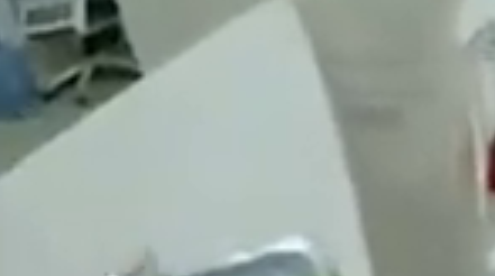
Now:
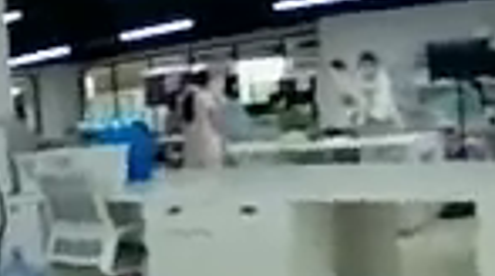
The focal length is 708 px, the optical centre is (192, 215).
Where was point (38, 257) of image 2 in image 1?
[14, 34]
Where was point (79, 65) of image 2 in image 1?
out of view
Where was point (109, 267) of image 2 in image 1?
[84, 26]
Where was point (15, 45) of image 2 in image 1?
out of view
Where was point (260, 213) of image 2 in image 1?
out of view
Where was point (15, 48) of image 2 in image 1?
out of view
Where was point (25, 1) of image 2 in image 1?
out of view
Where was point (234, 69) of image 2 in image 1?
out of view
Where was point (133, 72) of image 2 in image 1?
out of view
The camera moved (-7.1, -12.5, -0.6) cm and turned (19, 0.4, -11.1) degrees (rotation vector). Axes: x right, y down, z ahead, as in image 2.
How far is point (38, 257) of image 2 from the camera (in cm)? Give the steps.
Same point in image 1: (14, 34)
Lens distortion: too large to triangulate
Estimated depth ≈ 380.5 cm
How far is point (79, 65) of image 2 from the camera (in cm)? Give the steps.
Same point in image 1: out of view, so can't triangulate
Estimated depth ≈ 542.9 cm
